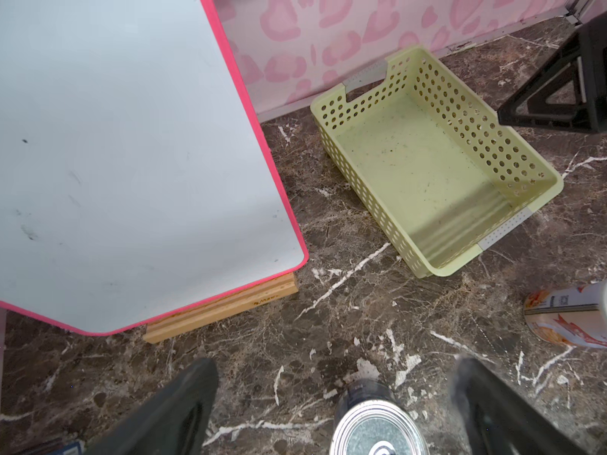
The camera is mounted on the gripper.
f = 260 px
is the gripper right of the pull-tab can at (378, 429)
Answer yes or no. No
how much up/down does the arm need to go, in the gripper's own frame, to face the pull-tab can at (378, 429) straight on 6 inches down in the tool frame.
